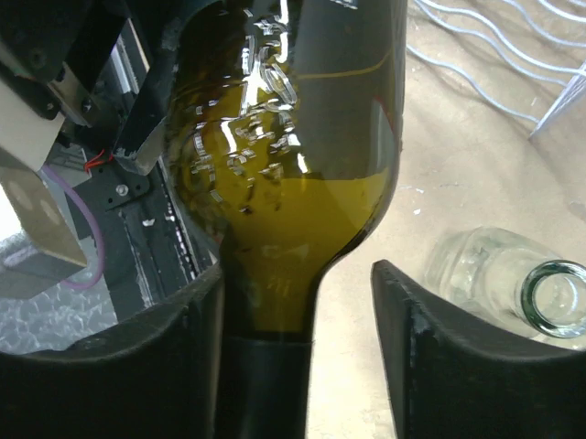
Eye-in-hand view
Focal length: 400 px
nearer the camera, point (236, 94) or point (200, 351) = point (200, 351)
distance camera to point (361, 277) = 416 millimeters
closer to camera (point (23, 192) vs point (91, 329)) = point (23, 192)
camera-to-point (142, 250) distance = 477 millimeters
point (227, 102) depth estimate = 127 millimeters
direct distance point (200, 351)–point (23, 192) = 73 millimeters
